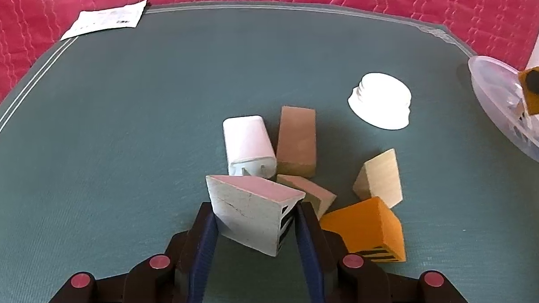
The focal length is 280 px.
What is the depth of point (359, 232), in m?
0.135
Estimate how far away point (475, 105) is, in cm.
27.1
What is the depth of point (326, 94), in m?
0.259
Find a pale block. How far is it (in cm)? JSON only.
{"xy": [251, 207], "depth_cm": 9.9}
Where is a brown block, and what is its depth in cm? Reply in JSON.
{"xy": [297, 123], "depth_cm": 20.4}
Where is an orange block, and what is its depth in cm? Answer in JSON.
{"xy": [369, 229], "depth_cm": 13.2}
